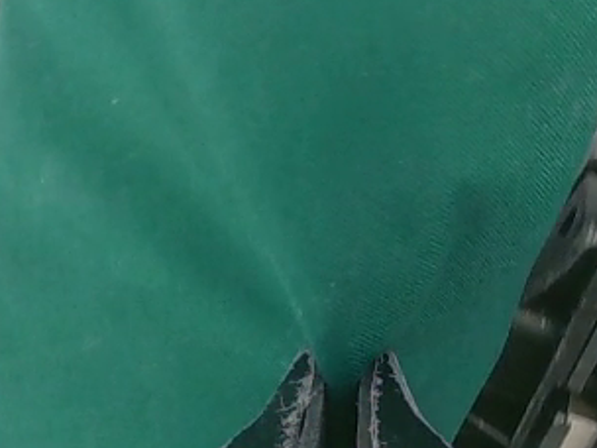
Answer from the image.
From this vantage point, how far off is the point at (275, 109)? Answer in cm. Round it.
15 cm
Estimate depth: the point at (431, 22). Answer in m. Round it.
0.14 m
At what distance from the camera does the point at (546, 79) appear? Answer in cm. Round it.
14 cm
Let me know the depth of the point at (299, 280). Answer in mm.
141 mm
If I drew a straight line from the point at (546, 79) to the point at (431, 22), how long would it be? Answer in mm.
24 mm
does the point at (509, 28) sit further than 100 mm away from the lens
yes
